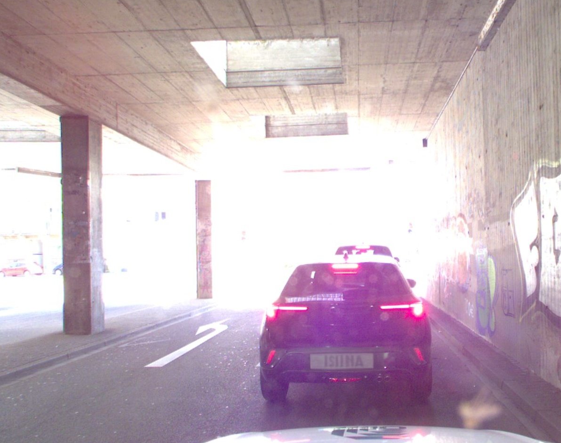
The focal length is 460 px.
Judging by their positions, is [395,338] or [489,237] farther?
[489,237]

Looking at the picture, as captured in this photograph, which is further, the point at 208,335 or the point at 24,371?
the point at 208,335

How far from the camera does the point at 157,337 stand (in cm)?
918

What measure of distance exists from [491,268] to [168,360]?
5086mm

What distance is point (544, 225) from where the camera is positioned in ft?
15.2

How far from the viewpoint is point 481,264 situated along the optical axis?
7195 mm

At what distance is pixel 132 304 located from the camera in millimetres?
16205

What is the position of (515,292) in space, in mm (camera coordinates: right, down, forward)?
(3108, 929, 5546)

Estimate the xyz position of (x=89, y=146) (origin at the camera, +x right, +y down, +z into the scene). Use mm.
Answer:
(-3465, -1340, 9559)

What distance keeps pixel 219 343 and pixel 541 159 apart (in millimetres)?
5988

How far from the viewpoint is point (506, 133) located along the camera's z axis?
5973mm

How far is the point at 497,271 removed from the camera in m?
6.34

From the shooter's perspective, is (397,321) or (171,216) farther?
(171,216)

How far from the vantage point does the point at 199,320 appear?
37.1 ft

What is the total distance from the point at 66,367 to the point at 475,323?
643 cm

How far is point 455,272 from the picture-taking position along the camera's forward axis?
9.40 meters

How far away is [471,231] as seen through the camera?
7.93 metres

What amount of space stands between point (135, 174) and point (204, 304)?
7.15 m

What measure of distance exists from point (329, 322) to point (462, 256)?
17.6ft

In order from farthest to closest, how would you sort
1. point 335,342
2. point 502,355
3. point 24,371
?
point 24,371 > point 502,355 > point 335,342

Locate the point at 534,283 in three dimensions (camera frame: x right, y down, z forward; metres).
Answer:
(3.01, 0.72, 4.94)

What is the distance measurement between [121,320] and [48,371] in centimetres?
451

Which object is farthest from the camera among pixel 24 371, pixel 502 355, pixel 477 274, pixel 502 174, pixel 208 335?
pixel 208 335
